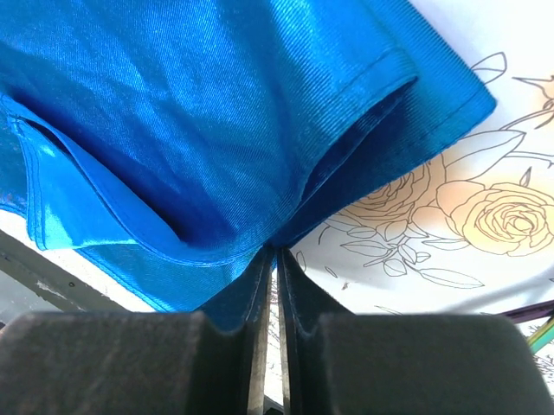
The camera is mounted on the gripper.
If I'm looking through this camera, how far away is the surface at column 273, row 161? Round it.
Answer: 12 cm, roughly.
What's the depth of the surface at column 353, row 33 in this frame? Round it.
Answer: 7 cm, roughly.
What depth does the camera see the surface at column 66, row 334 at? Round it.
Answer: The surface at column 66, row 334 sits about 3 cm away.
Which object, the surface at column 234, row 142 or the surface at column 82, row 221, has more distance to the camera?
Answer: The surface at column 82, row 221, I'd say.
